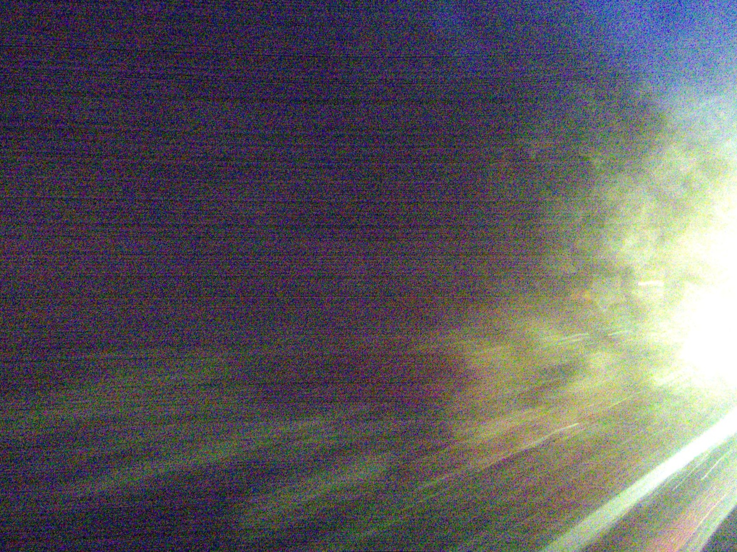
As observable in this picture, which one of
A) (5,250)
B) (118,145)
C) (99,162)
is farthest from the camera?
(118,145)

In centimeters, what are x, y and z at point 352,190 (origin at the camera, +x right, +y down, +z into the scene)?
(-34, -176, 980)

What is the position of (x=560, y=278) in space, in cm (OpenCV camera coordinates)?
(390, 5, 908)

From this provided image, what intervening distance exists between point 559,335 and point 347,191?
16.7ft

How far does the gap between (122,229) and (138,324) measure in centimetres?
175

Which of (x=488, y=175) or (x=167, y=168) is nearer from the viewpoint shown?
(x=167, y=168)

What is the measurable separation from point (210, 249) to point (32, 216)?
186 cm

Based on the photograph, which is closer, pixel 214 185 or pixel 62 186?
pixel 62 186

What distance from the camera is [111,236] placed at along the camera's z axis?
16.6 feet

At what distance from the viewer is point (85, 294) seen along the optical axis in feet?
13.9

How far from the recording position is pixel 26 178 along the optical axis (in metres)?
5.40

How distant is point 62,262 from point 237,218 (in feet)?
7.37

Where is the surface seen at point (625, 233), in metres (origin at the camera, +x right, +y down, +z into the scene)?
(8.19, -1.30, 14.16)

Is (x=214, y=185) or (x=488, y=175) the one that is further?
(x=488, y=175)

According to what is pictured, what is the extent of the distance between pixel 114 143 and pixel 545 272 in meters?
7.90

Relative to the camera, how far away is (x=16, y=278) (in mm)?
4186

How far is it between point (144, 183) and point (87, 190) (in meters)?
0.98

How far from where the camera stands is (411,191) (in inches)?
348

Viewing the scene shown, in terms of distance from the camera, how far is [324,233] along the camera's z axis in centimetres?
718

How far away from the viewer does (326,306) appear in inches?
213

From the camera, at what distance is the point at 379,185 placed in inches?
360

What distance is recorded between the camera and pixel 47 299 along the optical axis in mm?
4069

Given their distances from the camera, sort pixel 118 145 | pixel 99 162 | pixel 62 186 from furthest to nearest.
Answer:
pixel 118 145 > pixel 99 162 > pixel 62 186
